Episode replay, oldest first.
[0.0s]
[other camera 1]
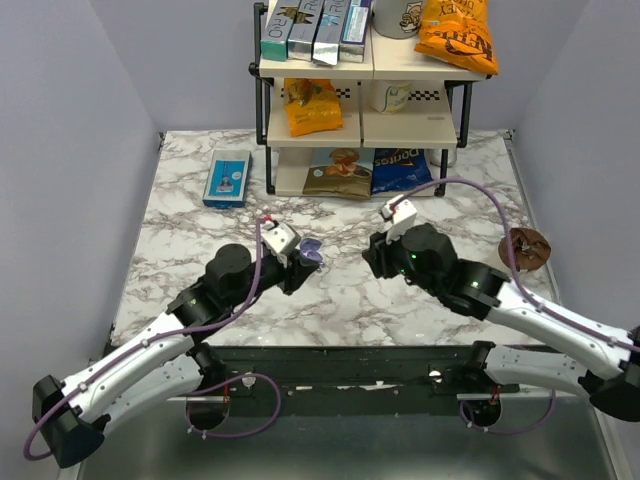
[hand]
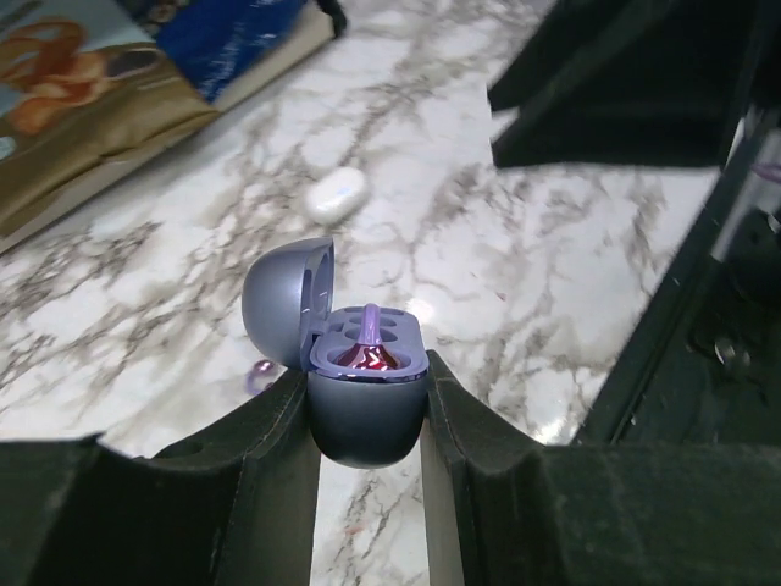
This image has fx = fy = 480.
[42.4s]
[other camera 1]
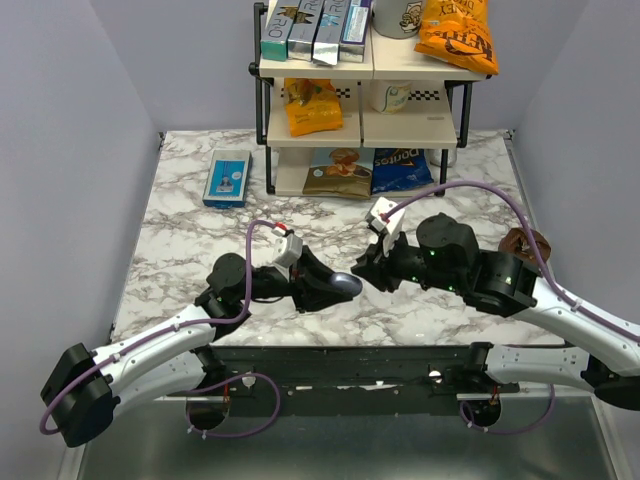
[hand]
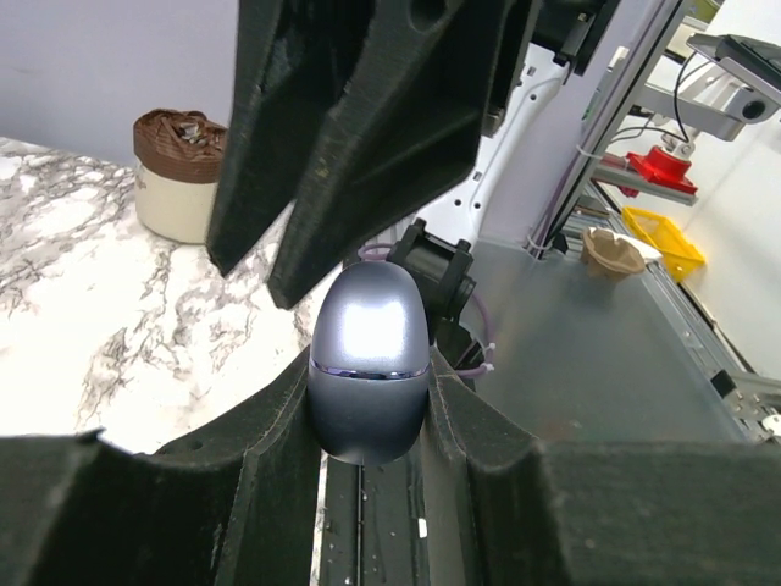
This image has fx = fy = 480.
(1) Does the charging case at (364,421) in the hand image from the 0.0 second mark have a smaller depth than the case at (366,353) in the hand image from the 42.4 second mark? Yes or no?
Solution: Yes.
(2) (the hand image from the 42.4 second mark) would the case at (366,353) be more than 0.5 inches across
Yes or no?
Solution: Yes.
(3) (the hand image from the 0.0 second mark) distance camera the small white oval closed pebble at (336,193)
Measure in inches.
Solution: 16.5 inches.
